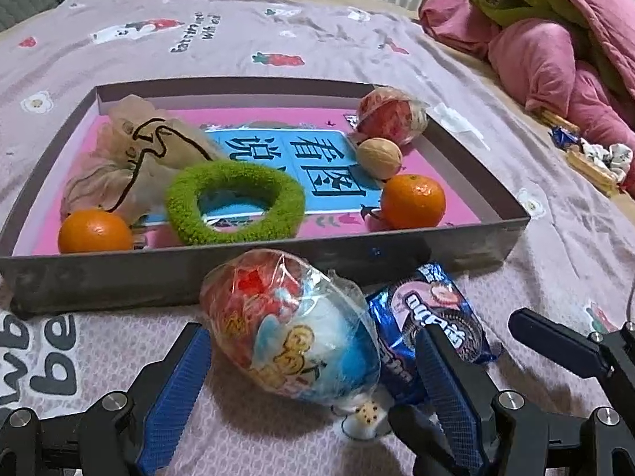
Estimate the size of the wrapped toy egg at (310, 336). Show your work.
Real span ~ 7.4 cm
Opposite edges: (202, 287), (380, 369)
Span in pixels = sqrt((380 - 202)**2 + (369 - 287)**2) = 196 px
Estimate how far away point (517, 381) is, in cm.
15.7
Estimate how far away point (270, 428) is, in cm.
12.8
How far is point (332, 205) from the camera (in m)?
0.226
